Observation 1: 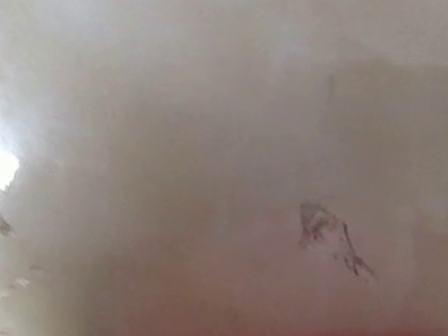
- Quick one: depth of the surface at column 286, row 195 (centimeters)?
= 9.0
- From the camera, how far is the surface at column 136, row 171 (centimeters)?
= 9.0
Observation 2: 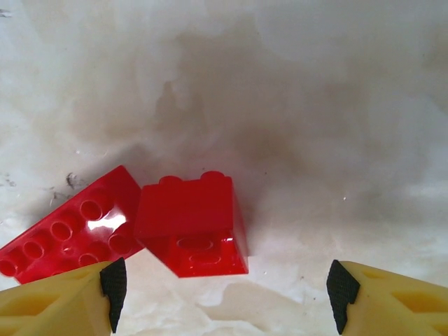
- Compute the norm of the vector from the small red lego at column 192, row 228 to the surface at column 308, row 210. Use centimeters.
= 5.2
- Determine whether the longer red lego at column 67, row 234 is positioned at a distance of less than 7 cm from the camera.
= no
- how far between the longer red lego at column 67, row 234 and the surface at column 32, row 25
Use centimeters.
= 8.1
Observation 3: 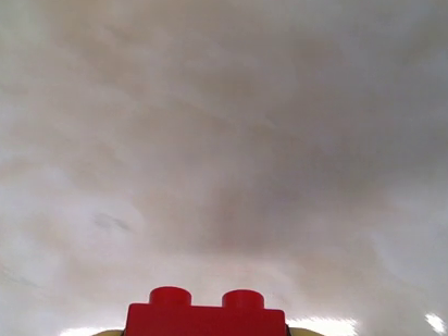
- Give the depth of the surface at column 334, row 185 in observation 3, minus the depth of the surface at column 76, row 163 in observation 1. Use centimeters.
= 6.6
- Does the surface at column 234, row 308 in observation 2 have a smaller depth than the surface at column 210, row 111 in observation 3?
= yes
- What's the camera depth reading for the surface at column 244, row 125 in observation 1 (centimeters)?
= 8.7
